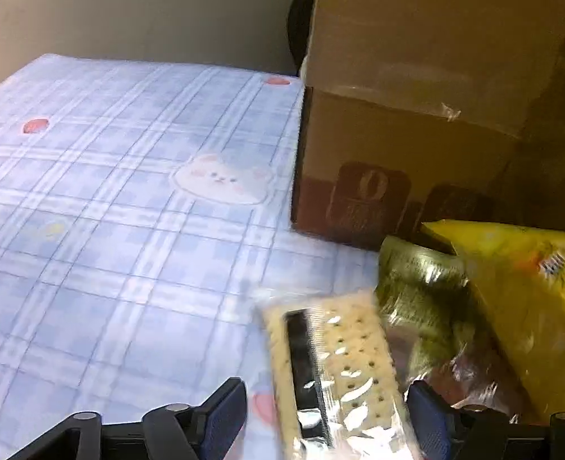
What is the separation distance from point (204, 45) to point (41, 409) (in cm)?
118.1

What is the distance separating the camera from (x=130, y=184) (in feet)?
0.86

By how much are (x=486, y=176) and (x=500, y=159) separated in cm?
1.2

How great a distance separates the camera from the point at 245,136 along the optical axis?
1.014 ft

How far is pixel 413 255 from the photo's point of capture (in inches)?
7.91

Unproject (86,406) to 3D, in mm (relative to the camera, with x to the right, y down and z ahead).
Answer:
(-91, 75, 159)

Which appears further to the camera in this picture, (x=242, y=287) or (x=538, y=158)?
(x=242, y=287)

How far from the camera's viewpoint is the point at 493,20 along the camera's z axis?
5.03 inches

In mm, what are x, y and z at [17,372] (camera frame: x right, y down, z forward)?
(-134, 63, 166)

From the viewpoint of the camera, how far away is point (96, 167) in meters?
0.28

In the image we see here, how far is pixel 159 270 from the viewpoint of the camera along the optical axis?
215 mm

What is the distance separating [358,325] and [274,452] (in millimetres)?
64

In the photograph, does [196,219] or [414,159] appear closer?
[414,159]

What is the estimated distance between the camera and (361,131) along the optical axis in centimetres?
18.2

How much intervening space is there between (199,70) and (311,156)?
0.847 feet

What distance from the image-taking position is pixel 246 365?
0.590 feet

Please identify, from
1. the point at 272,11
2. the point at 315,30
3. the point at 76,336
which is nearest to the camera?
the point at 315,30

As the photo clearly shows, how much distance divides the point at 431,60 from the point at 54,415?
220mm

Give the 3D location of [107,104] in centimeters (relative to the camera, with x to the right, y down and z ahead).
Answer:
(-15.9, -11.6, 34.1)

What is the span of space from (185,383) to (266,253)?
8.4 centimetres

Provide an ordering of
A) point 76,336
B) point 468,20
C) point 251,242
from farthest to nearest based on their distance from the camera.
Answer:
point 251,242, point 76,336, point 468,20

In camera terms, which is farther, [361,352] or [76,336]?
[76,336]

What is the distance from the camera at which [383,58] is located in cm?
15.5
